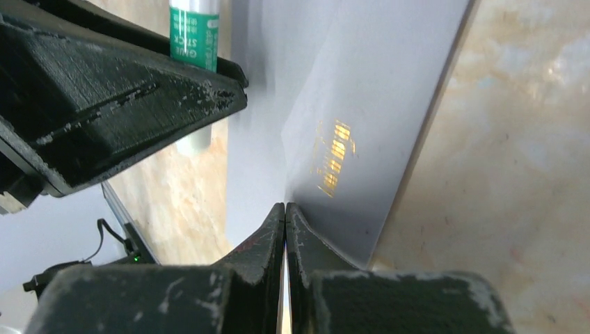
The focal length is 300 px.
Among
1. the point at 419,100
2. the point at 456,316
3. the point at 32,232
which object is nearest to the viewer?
the point at 456,316

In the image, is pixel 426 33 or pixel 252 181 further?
pixel 252 181

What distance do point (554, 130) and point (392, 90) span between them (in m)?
0.043

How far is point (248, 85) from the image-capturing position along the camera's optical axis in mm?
153

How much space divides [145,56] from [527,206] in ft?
0.432

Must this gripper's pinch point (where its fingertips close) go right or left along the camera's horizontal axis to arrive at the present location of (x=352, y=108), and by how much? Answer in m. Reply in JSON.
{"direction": "right", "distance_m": 0.025}

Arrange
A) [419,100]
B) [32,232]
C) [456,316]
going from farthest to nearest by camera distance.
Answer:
[32,232], [419,100], [456,316]

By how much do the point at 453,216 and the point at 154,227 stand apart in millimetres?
403

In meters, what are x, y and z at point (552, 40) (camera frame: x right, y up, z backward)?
(0.057, 0.028, -0.065)

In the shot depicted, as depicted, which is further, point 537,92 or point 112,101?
point 112,101

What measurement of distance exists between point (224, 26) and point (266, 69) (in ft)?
0.134

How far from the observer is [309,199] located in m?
0.142

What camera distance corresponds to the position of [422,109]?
9.0cm

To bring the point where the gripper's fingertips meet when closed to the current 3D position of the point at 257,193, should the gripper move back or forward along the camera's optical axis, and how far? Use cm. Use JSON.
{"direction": "forward", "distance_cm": 2.8}

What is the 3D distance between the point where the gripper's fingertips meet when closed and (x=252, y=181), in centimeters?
3.7

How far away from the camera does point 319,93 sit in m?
0.122

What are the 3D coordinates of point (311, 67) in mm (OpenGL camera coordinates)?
(6, 41, -121)

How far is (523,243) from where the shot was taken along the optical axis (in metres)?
0.080

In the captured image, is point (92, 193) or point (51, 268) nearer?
point (51, 268)

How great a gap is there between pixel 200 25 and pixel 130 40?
0.130 feet

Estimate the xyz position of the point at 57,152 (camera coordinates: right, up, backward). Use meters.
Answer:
(-0.092, 0.007, -0.115)

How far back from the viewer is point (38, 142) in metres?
0.108

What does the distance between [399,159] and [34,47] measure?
13.0cm

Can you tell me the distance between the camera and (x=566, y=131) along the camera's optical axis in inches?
2.66

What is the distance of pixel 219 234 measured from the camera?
9.40 inches

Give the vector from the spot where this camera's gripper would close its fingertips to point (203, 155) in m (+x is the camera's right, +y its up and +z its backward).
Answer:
(-0.064, 0.030, -0.073)

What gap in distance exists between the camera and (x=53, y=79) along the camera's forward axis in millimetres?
109
